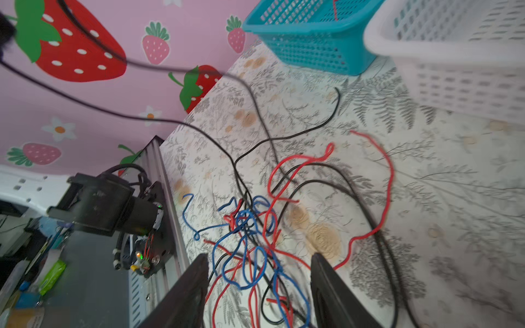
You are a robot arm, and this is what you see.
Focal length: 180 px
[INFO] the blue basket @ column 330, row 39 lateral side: Right.
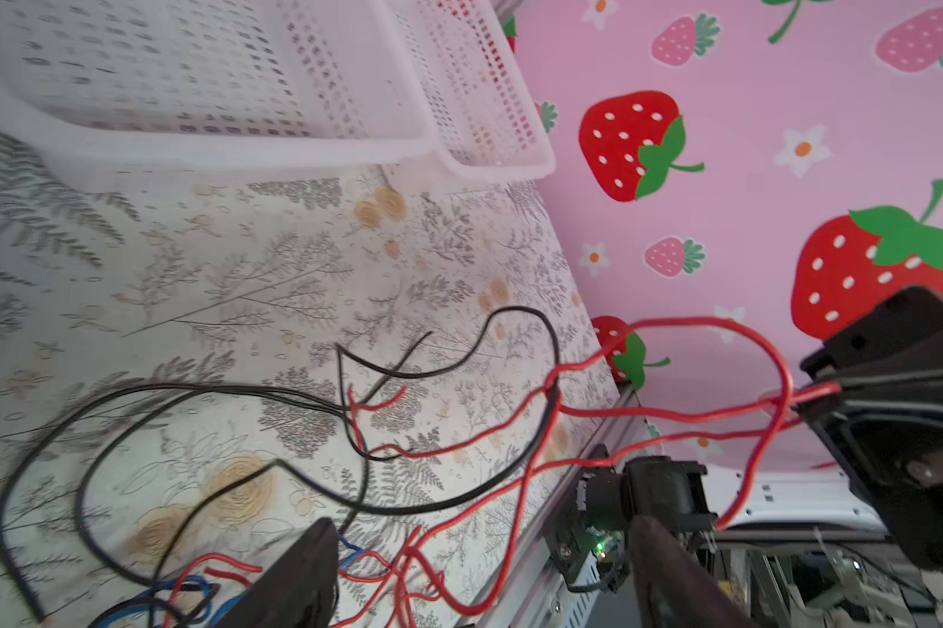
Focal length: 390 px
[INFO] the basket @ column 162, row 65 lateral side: Left.
